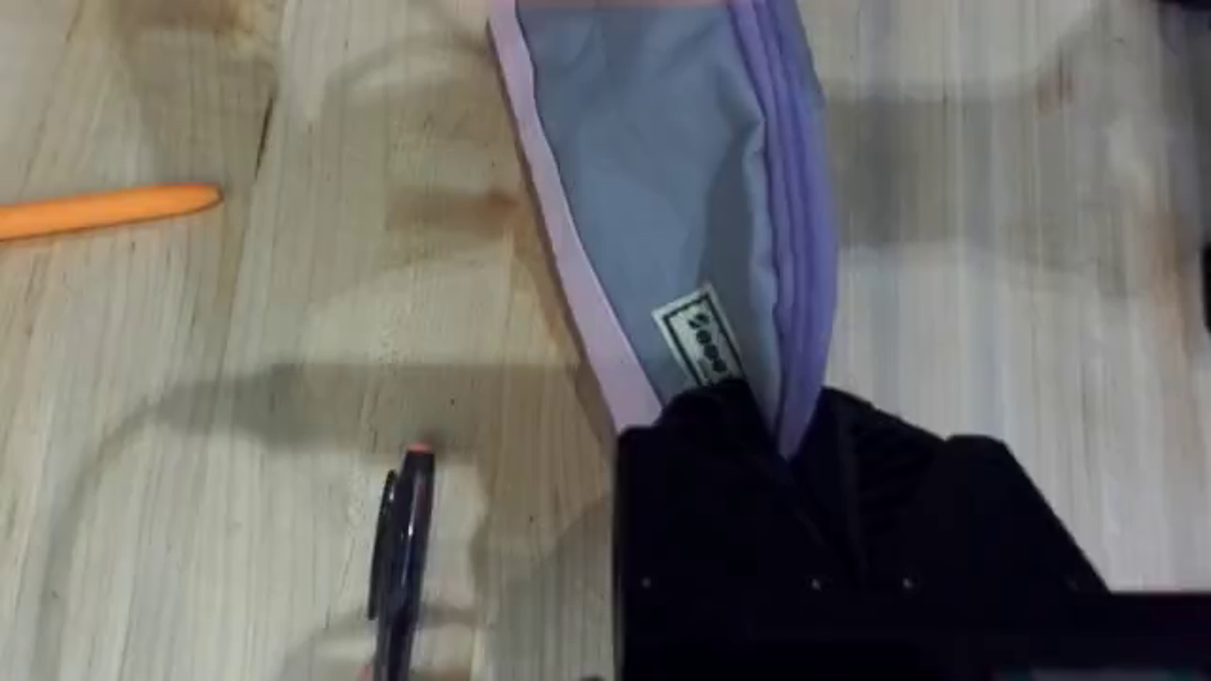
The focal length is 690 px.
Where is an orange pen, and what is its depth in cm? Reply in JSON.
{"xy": [105, 209], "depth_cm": 22.1}
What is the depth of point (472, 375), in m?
0.244
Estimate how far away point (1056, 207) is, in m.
0.309
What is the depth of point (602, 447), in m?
0.249
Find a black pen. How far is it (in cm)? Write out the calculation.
Position in the image: (403, 564)
Edges: (373, 558), (424, 564)
Span in the image = √((424 − 373)² + (564 − 558)²) = 51 px
Actual span ≈ 1.6 cm
Distance from the camera = focal length × actual span ÷ span in the image = 690 × 1.6 ÷ 51 = 21.6 cm
